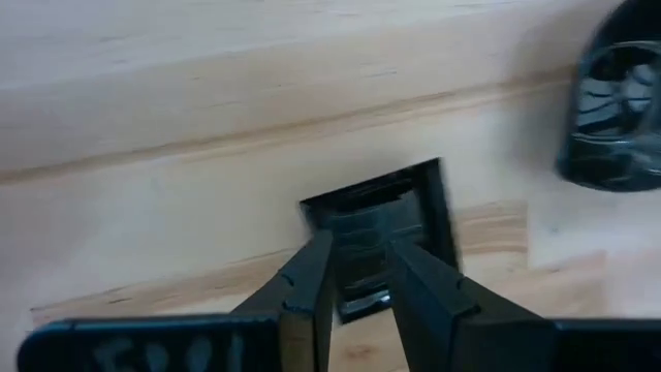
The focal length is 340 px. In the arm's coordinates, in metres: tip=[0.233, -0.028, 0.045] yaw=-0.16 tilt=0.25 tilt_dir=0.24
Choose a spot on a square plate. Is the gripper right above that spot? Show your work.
Square plate: at (384, 229)
Spot straight below the gripper: (335, 209)
Gap right in the image ≈ 0.023 m
Gap up in the image ≈ -0.010 m
Image right, in the arm's axes = (cos(yaw), sin(yaw)) = (cos(-0.16), sin(-0.16)) = (0.987, -0.159)
Image up, in the arm's axes = (-sin(yaw), cos(yaw)) = (0.159, 0.987)
Move = gap right * image right + gap up * image up = 0.023 * (0.987, -0.159) + (-0.010) * (0.159, 0.987) = (0.021, -0.014) m
Target = tip + move = (0.233, -0.028) + (0.021, -0.014) = (0.254, -0.042) m
Distance to move = sqrt(0.021^2 + (-0.014)^2) = 0.025 m
Lined up (within 0.02 m)? 0.025 >= 0.02, so no
